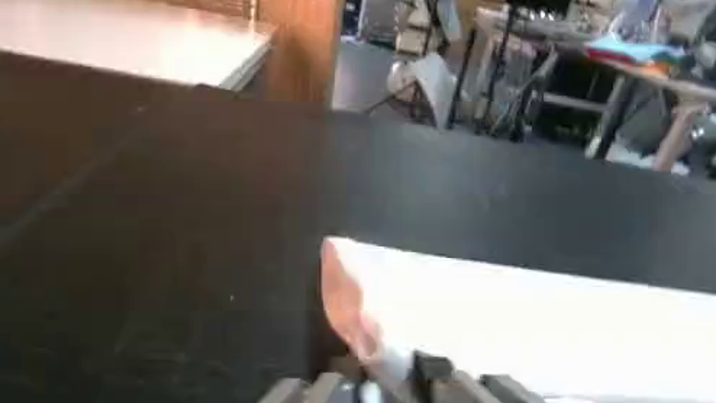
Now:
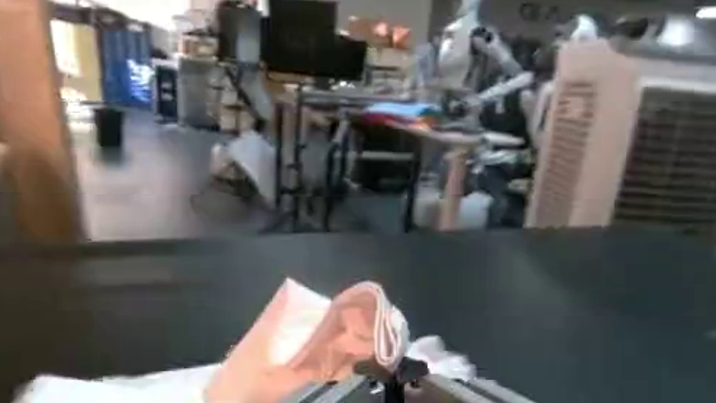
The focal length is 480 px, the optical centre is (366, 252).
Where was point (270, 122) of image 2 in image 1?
[456, 46]
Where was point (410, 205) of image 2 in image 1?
[602, 156]
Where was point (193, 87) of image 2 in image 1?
[379, 0]
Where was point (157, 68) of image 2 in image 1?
out of view
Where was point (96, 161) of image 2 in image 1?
hidden
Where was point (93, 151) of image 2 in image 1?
hidden
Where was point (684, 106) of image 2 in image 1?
out of view
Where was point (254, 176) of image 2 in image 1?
[431, 99]
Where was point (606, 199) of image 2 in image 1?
out of view
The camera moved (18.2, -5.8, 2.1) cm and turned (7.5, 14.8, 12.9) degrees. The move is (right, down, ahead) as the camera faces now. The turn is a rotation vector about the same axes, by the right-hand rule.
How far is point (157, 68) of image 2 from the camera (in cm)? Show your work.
Match in image 1: out of view, so can't triangulate
Depth by eye ≈ 678.1 cm
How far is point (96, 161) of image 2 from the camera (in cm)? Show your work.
Match in image 1: hidden, so can't triangulate
Depth by eye ≈ 435.5 cm
